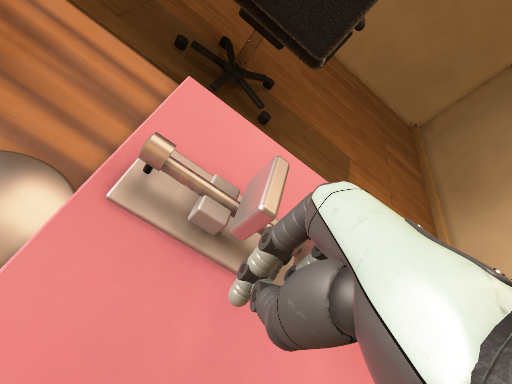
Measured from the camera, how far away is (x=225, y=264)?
0.278 meters

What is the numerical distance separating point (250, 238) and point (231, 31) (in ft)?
7.493

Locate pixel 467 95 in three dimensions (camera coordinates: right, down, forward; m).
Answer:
(2.377, -1.084, 3.294)

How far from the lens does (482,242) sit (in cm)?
222.6

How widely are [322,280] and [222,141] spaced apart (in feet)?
0.969

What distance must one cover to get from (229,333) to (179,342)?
0.045 meters

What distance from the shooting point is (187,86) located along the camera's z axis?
15.09 inches

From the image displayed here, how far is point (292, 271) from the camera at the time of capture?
198 millimetres

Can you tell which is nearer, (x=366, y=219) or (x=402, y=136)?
(x=366, y=219)

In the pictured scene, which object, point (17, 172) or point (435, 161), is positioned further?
point (435, 161)

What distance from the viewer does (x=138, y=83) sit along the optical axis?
1.143 ft

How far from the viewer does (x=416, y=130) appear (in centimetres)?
358.2

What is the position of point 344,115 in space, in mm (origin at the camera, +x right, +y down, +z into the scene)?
(804, -695, 2662)

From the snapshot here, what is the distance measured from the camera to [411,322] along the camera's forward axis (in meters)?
0.069

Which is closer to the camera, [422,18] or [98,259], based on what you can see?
[98,259]

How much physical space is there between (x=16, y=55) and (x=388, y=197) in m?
2.437

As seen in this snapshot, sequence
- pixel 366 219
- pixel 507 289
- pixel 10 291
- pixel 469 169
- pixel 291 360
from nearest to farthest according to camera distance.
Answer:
pixel 507 289
pixel 366 219
pixel 10 291
pixel 291 360
pixel 469 169

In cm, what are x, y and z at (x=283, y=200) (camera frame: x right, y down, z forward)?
(3.6, 1.1, 38.0)

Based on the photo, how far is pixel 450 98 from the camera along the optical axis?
11.099 feet

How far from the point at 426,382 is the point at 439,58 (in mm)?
3915

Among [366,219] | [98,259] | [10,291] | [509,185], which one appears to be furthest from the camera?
[509,185]

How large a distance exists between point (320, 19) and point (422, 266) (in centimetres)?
130.8

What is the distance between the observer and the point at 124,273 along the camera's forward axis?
228mm
